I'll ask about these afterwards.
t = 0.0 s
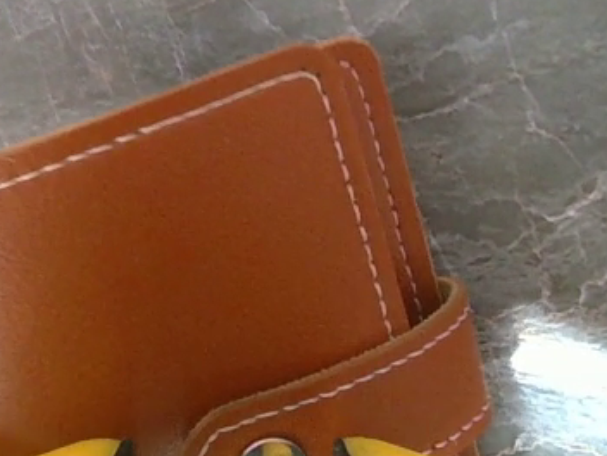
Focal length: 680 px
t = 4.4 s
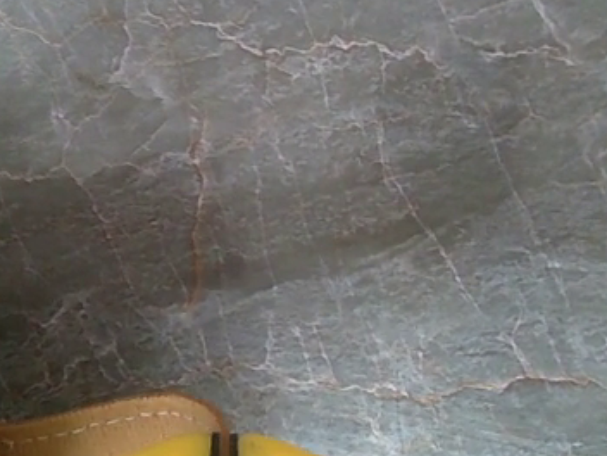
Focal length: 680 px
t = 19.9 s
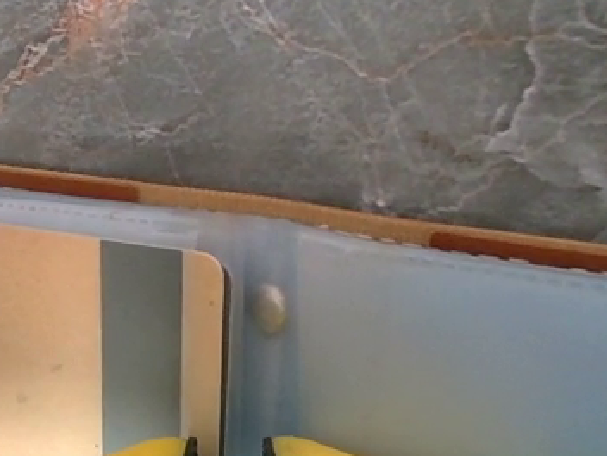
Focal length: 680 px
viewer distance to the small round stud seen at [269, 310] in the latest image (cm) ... 8.9
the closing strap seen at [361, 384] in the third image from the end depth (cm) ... 9.4
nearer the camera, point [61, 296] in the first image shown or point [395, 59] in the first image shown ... point [61, 296] in the first image shown
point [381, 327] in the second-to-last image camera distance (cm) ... 14.1
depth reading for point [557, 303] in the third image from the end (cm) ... 11.0
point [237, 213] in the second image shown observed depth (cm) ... 14.3
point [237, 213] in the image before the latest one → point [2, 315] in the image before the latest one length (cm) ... 6.6
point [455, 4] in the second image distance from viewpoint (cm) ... 12.9
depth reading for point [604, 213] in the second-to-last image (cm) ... 13.0
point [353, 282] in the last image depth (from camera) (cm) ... 8.5
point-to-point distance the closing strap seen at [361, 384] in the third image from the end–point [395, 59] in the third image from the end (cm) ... 5.0
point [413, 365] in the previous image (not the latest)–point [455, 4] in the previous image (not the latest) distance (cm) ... 7.1
